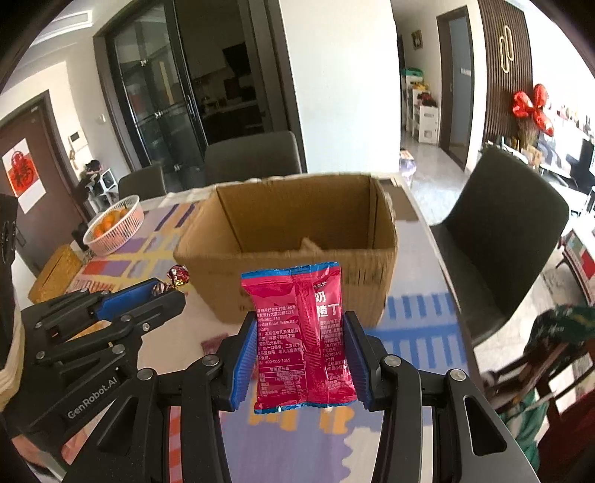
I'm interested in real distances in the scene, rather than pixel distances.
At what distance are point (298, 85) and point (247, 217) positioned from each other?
1124 mm

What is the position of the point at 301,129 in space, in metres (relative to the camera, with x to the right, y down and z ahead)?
(0.005, -0.762, 1.230)

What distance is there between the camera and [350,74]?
94.6 cm

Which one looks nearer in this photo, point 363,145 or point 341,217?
point 341,217

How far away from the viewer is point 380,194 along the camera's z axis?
25.6cm

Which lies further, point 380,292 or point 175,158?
point 175,158

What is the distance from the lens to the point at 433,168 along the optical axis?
7.297 feet

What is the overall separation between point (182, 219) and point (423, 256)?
1.999 feet

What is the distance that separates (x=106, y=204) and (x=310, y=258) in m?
2.409

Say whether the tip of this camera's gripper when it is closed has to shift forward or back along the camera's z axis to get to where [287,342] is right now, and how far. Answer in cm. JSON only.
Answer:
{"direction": "back", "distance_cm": 2.3}

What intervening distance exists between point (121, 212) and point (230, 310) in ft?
2.005

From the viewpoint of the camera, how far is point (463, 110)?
6.597 feet

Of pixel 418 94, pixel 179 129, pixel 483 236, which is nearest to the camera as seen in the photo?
pixel 483 236

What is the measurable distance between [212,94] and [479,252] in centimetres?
406.6

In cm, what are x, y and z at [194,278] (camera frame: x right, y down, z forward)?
(-12.4, 2.7, 24.6)

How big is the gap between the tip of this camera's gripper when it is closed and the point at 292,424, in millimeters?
183

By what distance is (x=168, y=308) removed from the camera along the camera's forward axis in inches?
4.95

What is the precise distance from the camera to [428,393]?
0.200 feet

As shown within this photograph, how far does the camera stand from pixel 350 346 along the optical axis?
9.3 cm

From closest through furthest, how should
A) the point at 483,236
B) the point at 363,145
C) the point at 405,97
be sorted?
the point at 483,236 → the point at 363,145 → the point at 405,97

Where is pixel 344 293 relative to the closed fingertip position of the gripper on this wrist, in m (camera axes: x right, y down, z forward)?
(0.043, 0.002, 0.101)

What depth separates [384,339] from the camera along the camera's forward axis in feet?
0.910

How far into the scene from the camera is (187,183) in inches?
70.22

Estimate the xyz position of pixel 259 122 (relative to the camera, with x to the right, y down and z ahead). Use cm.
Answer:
(-61.2, -197.9, 296.4)

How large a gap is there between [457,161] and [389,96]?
2.073 meters

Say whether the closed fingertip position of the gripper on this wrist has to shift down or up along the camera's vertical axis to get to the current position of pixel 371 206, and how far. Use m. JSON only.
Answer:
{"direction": "up", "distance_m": 0.106}
